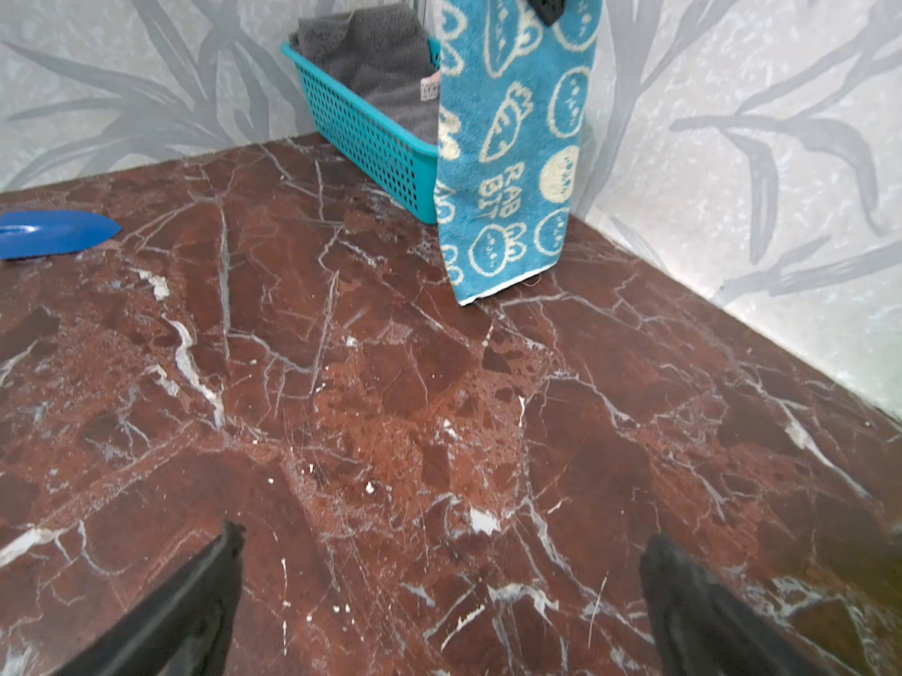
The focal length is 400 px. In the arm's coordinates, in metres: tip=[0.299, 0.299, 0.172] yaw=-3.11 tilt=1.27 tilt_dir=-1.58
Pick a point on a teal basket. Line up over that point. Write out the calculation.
Teal basket: pixel (382, 148)
Where the gripper would land: (396, 667)
Gap right in the picture ~ -0.046 m
Gap up in the picture ~ 0.430 m
Picture right, in the arm's axes = (cos(yaw), sin(yaw)) = (cos(-3.11), sin(-3.11)) = (-1.000, -0.032)
Picture up, in the arm's axes = (-sin(yaw), cos(yaw)) = (0.032, -1.000)
Move = gap right * picture right + gap up * picture up = -0.046 * (-1.000, -0.032) + 0.430 * (0.032, -1.000) = (0.060, -0.429) m
Goal = tip + move = (0.299, 0.299) + (0.060, -0.429) = (0.359, -0.130) m
Length of the move = sqrt(0.060**2 + (-0.429)**2) = 0.433 m
Lined up already (within 0.02 m)? 0.433 >= 0.02, so no
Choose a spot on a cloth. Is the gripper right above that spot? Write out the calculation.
Cloth: pixel (516, 66)
Where the gripper would land: (396, 667)
Gap right in the picture ~ 0.056 m
Gap up in the picture ~ 0.283 m
Picture right, in the arm's axes = (cos(yaw), sin(yaw)) = (cos(-3.11), sin(-3.11)) = (-1.000, -0.032)
Picture up, in the arm's axes = (-sin(yaw), cos(yaw)) = (0.032, -1.000)
Move = gap right * picture right + gap up * picture up = 0.056 * (-1.000, -0.032) + 0.283 * (0.032, -1.000) = (-0.047, -0.285) m
Goal = tip + move = (0.299, 0.299) + (-0.047, -0.285) = (0.252, 0.014) m
Length of the move = sqrt((-0.047)**2 + (-0.285)**2) = 0.289 m
Lined up (within 0.02 m)? 0.289 >= 0.02, so no
